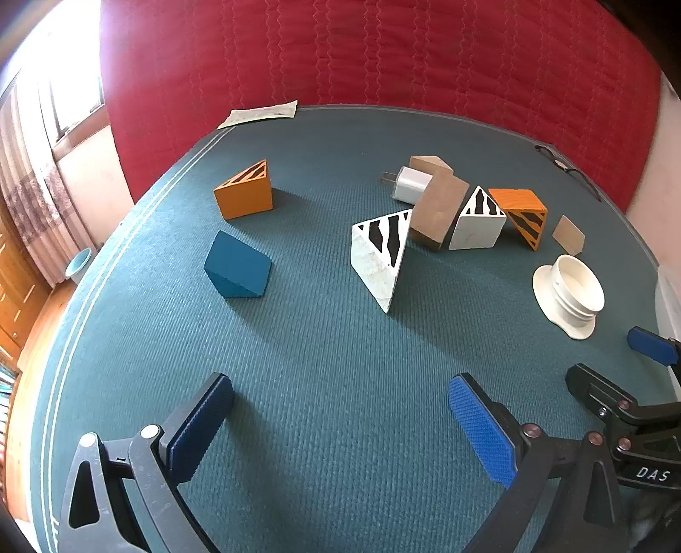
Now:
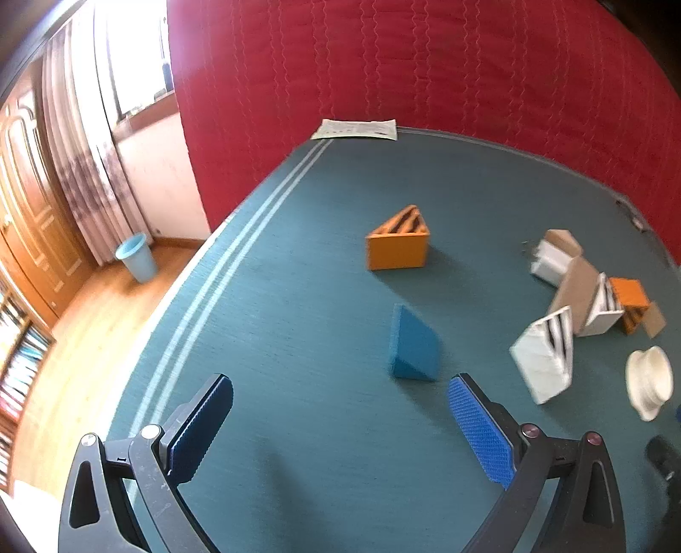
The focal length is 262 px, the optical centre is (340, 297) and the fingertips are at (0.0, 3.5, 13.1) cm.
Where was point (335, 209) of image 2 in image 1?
[214, 180]
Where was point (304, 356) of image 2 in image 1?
[163, 293]
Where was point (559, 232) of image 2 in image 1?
[425, 158]
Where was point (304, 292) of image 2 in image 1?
[172, 246]
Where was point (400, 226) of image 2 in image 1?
[245, 175]
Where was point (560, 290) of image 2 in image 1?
[416, 204]
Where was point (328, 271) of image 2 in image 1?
[193, 227]
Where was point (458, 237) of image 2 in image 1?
[318, 181]
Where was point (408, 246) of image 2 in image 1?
[252, 191]
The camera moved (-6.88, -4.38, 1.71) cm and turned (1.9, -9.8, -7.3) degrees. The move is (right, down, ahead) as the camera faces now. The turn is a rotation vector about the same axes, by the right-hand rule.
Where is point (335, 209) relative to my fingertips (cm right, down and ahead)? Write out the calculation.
In image 1: (214, 180)
Lens distortion: too large to triangulate
Depth ≈ 23.5 cm
Right of the camera ≈ -0.5 cm
Down from the camera ≈ -8.3 cm
Offset = (right, down, depth) - fingertips = (-0.5, -8.3, 23.5) - (0.0, 3.5, 13.1) = (-0.5, -11.8, 10.4) cm
Would closing now pinch that exact spot? no
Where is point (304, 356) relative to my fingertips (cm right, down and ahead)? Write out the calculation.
In image 1: (163, 293)
Lens distortion: too large to triangulate
Depth ≈ 14.2 cm
Right of the camera = (x - centre x) * depth / focal length = (304 - 340) * 14.2 / 262 = -2.0 cm
Down from the camera = (y - centre y) * depth / focal length = (356 - 297) * 14.2 / 262 = 3.2 cm
Offset = (right, down, depth) - fingertips = (-2.0, 3.2, 14.2) - (0.0, 3.5, 13.1) = (-2.0, -0.3, 1.1) cm
Would closing now pinch that exact spot? maybe
